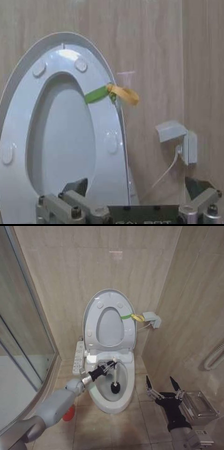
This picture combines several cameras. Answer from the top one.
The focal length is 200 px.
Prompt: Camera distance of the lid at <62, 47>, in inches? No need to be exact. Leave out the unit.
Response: 26

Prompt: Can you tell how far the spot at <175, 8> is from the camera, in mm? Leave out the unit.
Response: 893

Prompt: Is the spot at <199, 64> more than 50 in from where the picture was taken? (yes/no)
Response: no

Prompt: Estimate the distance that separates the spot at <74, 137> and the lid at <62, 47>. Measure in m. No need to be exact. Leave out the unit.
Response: 0.22

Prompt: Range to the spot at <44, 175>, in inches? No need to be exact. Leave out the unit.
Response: 25

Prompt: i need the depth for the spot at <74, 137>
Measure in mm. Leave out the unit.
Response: 645

